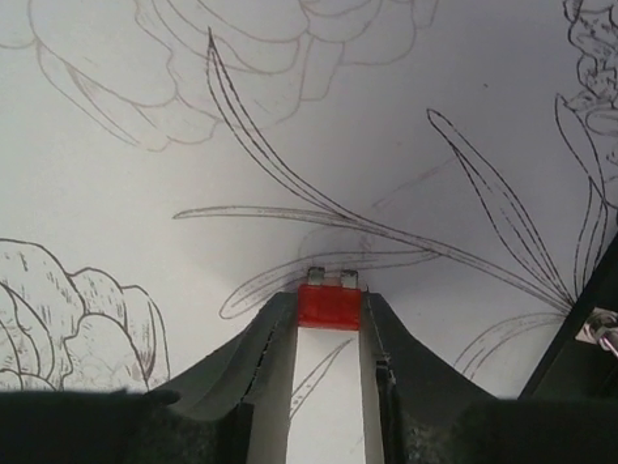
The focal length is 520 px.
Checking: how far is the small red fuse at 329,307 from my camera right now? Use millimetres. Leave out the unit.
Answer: 147
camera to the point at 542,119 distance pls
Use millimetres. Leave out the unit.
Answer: 128
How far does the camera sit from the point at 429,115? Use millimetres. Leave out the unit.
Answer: 129
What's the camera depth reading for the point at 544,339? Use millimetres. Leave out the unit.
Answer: 157
